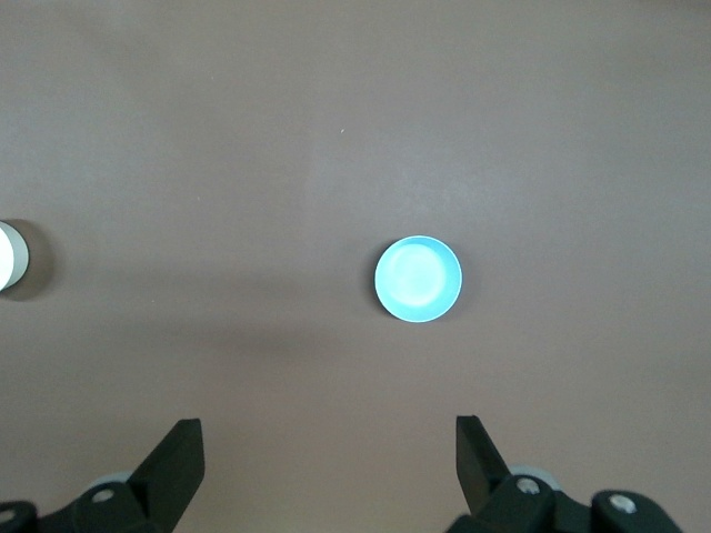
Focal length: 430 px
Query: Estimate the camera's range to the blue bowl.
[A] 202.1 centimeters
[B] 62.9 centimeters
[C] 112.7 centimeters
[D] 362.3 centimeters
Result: B
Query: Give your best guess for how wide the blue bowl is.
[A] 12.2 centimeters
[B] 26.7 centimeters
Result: A
